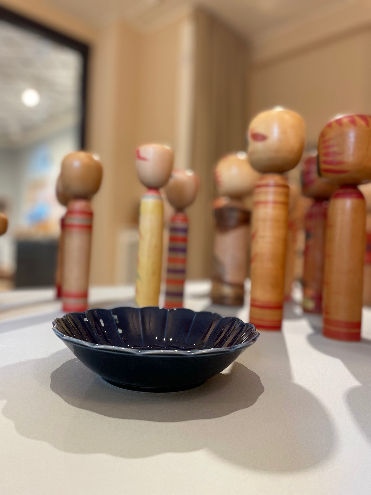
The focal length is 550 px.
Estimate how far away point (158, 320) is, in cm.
46.3
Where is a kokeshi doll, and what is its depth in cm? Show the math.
Position in the image: (271, 210)
Endpoints: (263, 329), (279, 107)
Apparent size = √((279 - 263)² + (329 - 107)²) = 223 px
Actual size ≈ 22.2 cm
Depth = focal length × actual size / apparent size = 550 × 22.2 / 223 = 54.8 cm
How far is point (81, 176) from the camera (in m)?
0.574
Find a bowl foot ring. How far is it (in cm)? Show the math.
Position in the image: (153, 388)
Endpoints: (103, 378), (202, 384)
Apparent size = √((202 - 103)² + (384 - 378)²) = 99 px
Actual size ≈ 6.7 cm
Depth = focal length × actual size / apparent size = 550 × 6.7 / 99 = 37.2 cm
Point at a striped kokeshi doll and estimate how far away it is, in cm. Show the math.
Position in the image: (78, 227)
Endpoints: (73, 310), (82, 151)
Apparent size = √((82 - 73)² + (310 - 151)²) = 159 px
Actual size ≈ 16.9 cm
Depth = focal length × actual size / apparent size = 550 × 16.9 / 159 = 58.5 cm
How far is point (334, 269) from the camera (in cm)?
52.6
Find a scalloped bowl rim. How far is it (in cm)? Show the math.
Position in the image: (160, 351)
Endpoints: (54, 333), (252, 343)
Apparent size = √((252 - 54)² + (343 - 333)²) = 198 px
Actual size ≈ 12.4 cm
Depth = focal length × actual size / apparent size = 550 × 12.4 / 198 = 34.4 cm
